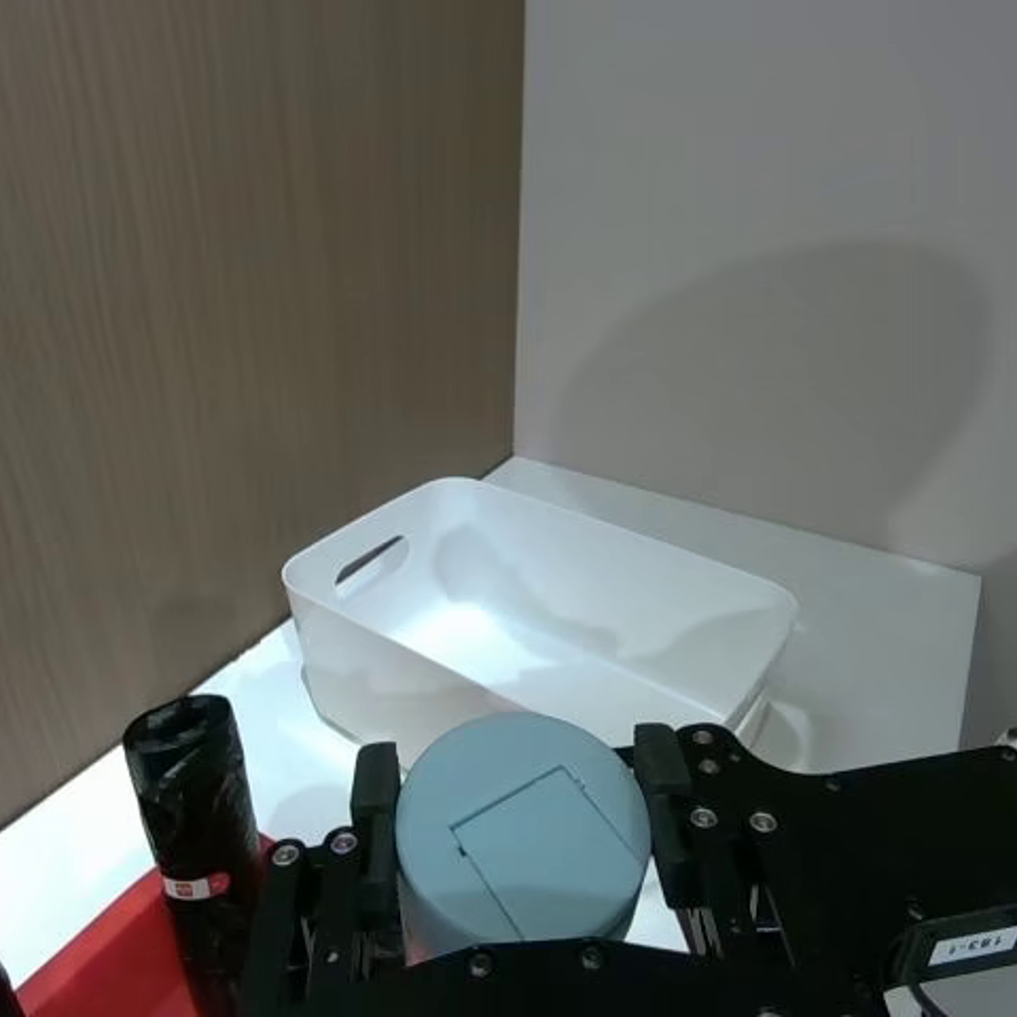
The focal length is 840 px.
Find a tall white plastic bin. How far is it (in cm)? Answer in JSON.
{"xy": [473, 598], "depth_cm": 70.4}
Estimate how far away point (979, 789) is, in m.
0.209
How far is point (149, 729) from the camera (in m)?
0.357
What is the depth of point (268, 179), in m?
0.563
